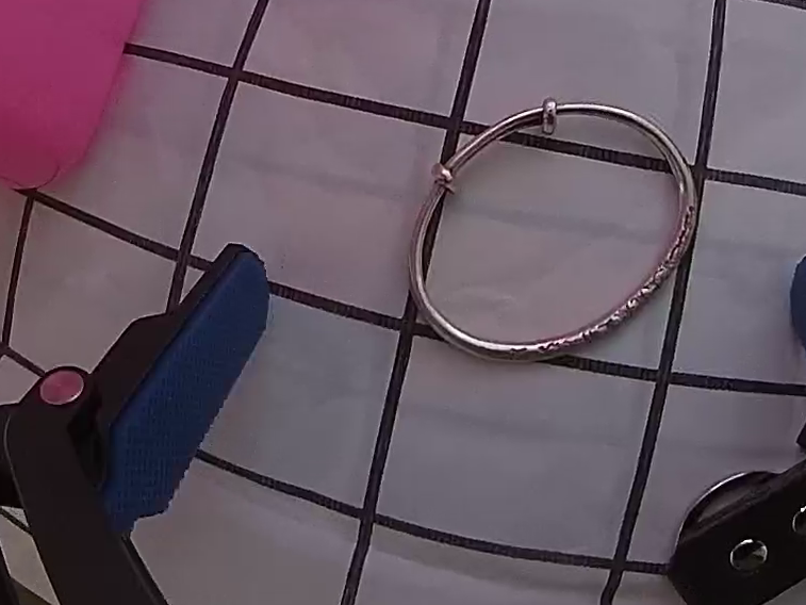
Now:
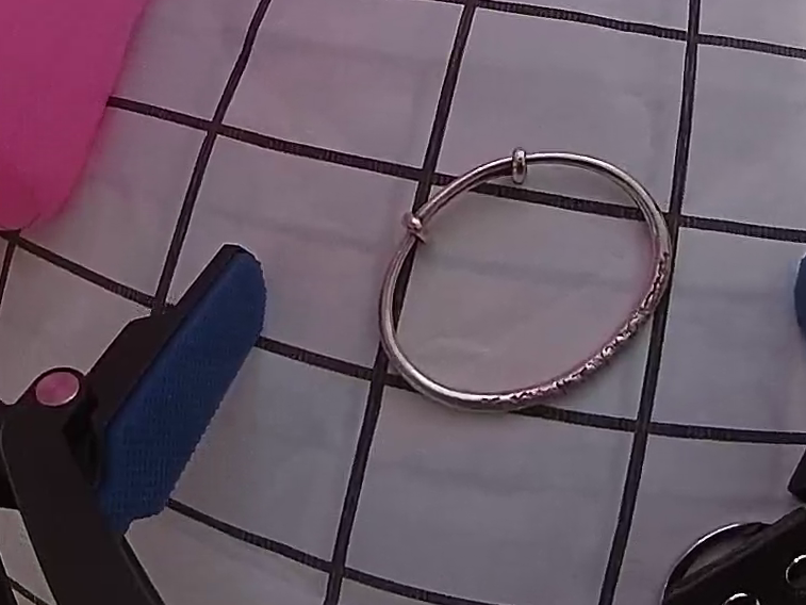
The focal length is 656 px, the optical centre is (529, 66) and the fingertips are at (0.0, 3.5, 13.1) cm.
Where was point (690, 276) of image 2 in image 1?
[713, 229]
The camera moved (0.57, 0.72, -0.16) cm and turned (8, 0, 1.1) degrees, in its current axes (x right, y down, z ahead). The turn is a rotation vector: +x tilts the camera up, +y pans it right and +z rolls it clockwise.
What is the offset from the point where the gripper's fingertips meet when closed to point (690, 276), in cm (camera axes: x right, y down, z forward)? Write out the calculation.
Match in image 1: (713, 229)
Lens distortion: too large to triangulate
Estimated depth ~ 11.1 cm
Right of the camera ~ 2.9 cm
Down from the camera ~ 3.8 cm
From the fingertips = (right, down, depth) - fingertips = (2.9, 3.8, 11.1) - (0.0, 3.5, 13.1) = (2.9, 0.3, -2.0) cm
Would closing now pinch that exact spot? maybe
